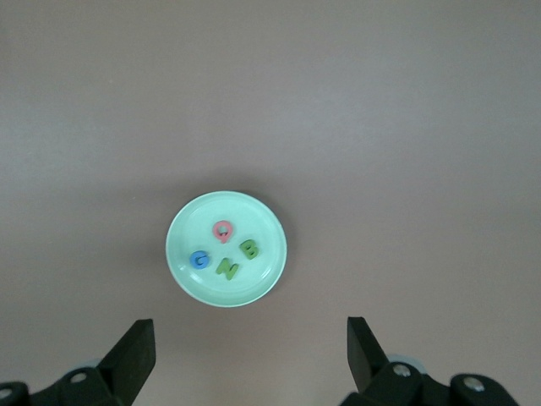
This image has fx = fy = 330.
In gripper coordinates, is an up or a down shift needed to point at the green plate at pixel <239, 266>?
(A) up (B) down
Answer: (B)
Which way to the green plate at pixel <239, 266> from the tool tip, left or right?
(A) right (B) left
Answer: (B)
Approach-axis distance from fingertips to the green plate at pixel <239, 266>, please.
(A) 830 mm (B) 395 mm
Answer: (B)
